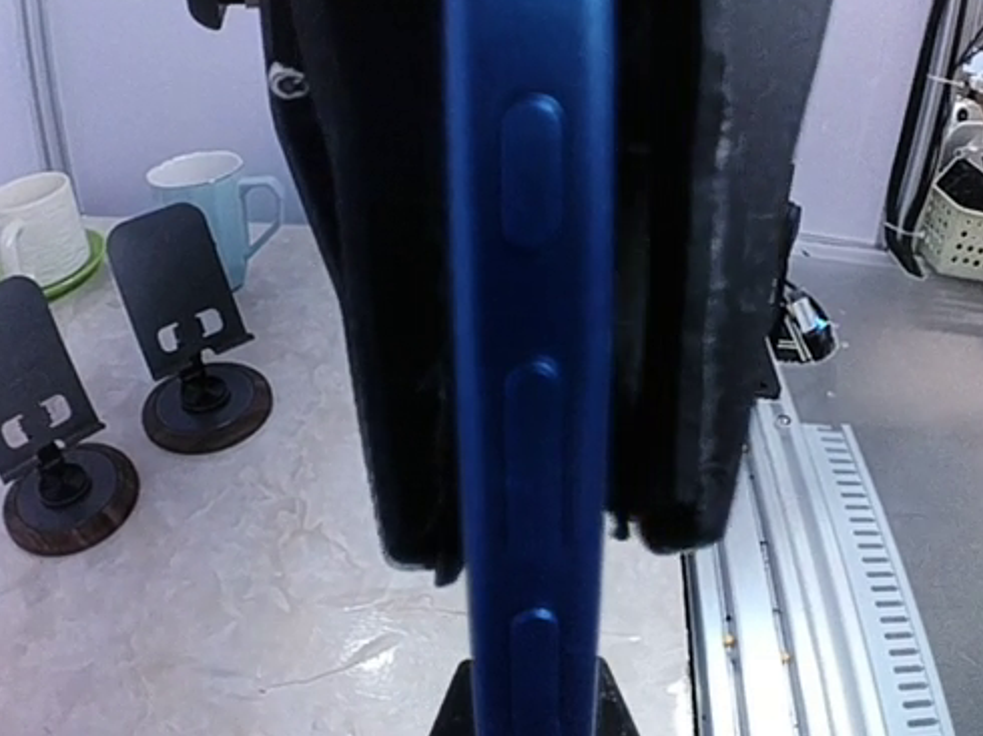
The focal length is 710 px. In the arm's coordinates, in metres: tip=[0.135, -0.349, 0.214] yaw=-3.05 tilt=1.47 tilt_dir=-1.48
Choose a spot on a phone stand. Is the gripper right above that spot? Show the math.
Phone stand: pixel (207, 406)
Spot straight below the gripper: (532, 686)
Gap right in the image ≈ -0.202 m
Gap up in the image ≈ 0.297 m
Image right, in the arm's axes = (cos(yaw), sin(yaw)) = (cos(-3.05), sin(-3.05)) = (-0.996, -0.091)
Image up, in the arm's axes = (-sin(yaw), cos(yaw)) = (0.091, -0.996)
Move = gap right × image right + gap up × image up = -0.202 × (-0.996, -0.091) + 0.297 × (0.091, -0.996) = (0.228, -0.277) m
New position = tip + move = (0.135, -0.349) + (0.228, -0.277) = (0.363, -0.626) m
Distance to move = √(0.228² + (-0.277)²) = 0.359 m
Lined up (within 0.02 m)? 0.359 ≥ 0.02, so no
